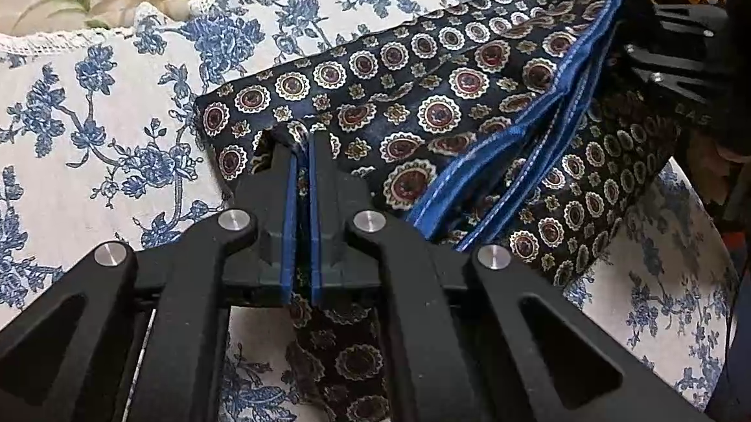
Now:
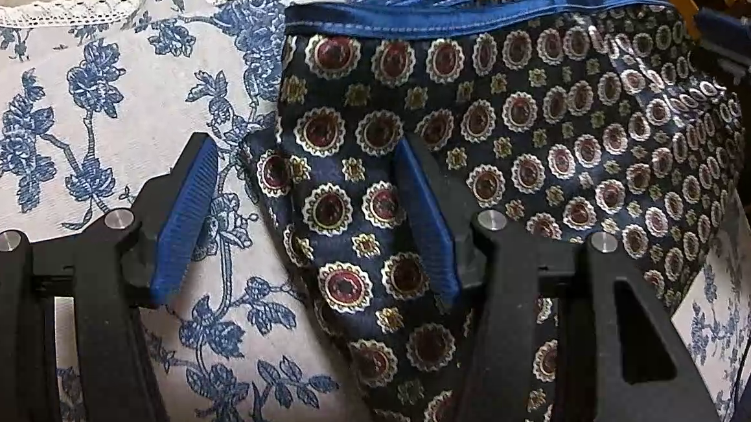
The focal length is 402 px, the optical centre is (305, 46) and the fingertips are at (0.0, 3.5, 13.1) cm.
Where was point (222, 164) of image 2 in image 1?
[180, 124]
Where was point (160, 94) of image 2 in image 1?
[140, 79]
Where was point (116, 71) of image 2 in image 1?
[110, 64]
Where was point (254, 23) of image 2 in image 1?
[209, 32]
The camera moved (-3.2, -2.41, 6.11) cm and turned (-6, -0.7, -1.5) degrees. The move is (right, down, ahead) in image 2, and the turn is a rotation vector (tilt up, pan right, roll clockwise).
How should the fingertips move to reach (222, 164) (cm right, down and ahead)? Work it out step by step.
Same point in image 1: (180, 124)
Lens distortion: small
Without the rotation = (180, 124) rotated by (6, 0.7, 1.5) degrees = (186, 78)
Shift in y = 78 - 164 = -86 px
Pixels from centre = 78 - 46 = 32 px
Depth = (focal length * move down - pixels from centre * move ahead) / shift = (402 * (-2.41) - 32 * 6.11) / (-86) = (-968.82 - 195.52) / (-86) = -1164.34 / (-86) = 13.5 cm
Right of the camera ≈ -2.9 cm
Down from the camera ≈ 4.1 cm
From the fingertips = (right, down, depth) - fingertips = (-2.9, 4.1, 13.5) - (0.0, 3.5, 13.1) = (-2.9, 0.6, 0.4) cm
Between the fingers? maybe
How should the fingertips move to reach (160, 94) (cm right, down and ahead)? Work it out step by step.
Same point in image 1: (140, 79)
Lens distortion: small
Without the rotation = (140, 79) rotated by (6, 0.7, 1.5) degrees = (146, 33)
Shift in y = 33 - 94 = -61 px
Pixels from centre = 33 - 46 = -13 px
Depth = (focal length * move down - pixels from centre * move ahead) / shift = (402 * (-2.41) - (-13) * 6.11) / (-61) = (-968.82 - (-79.43)) / (-61) = -889.39 / (-61) = 14.6 cm
Right of the camera ≈ -5.5 cm
Down from the camera ≈ 1.9 cm
From the fingertips = (right, down, depth) - fingertips = (-5.5, 1.9, 14.6) - (0.0, 3.5, 13.1) = (-5.5, -1.6, 1.5) cm
Between the fingers? no
